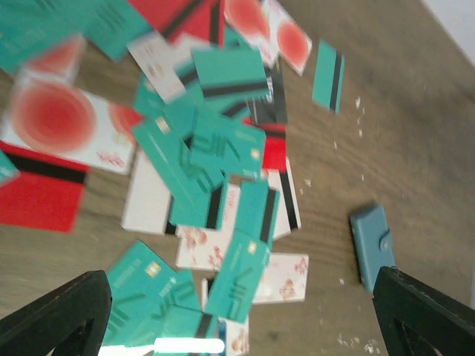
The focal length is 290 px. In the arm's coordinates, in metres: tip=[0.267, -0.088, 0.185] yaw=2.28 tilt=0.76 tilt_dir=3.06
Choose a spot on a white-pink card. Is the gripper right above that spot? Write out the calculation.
White-pink card: pixel (55, 119)
Where the gripper would land: (123, 237)
Offset right in the picture: about -0.052 m
Offset up in the picture: about 0.090 m
Picture right, in the arm's axes = (cos(yaw), sin(yaw)) = (cos(2.28), sin(2.28)) = (-0.651, 0.759)
Picture up, in the arm's axes = (-sin(yaw), cos(yaw)) = (-0.759, -0.651)
Move = offset right * picture right + offset up * picture up = -0.052 * (-0.651, 0.759) + 0.090 * (-0.759, -0.651) = (-0.034, -0.098) m
Target = tip + move = (0.267, -0.088) + (-0.034, -0.098) = (0.233, -0.186) m
Distance to move = sqrt((-0.034)^2 + (-0.098)^2) = 0.104 m
Lined up (within 0.02 m)? 0.104 >= 0.02, so no
